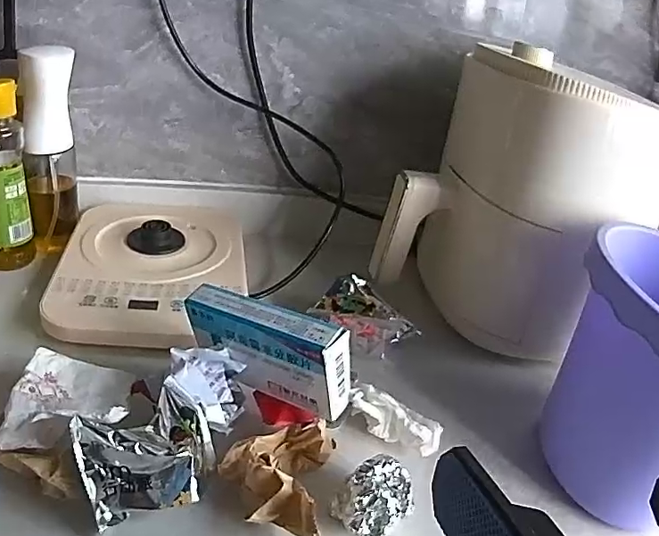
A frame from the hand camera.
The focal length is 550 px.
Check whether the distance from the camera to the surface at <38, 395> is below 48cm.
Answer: Yes
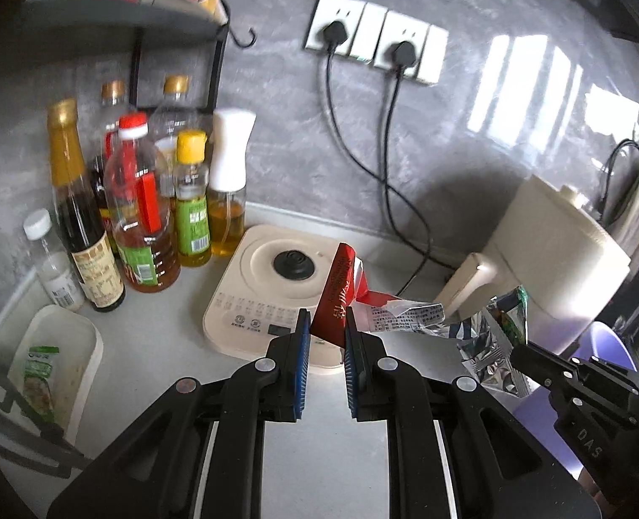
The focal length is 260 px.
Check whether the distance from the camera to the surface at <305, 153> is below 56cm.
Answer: Yes
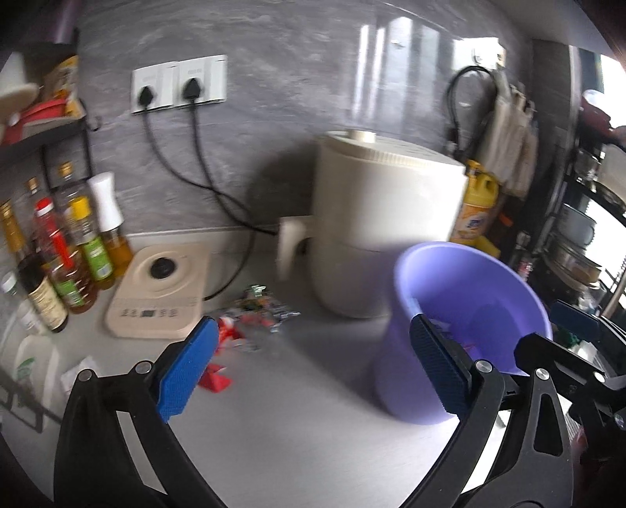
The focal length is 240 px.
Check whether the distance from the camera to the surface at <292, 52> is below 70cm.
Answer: Yes
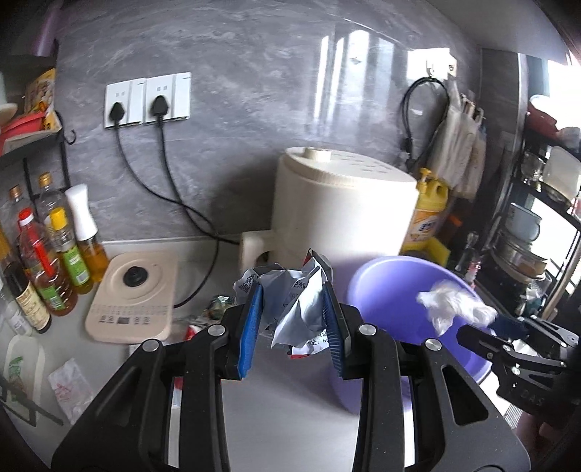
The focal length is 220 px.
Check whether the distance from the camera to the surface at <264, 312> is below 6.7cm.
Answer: No
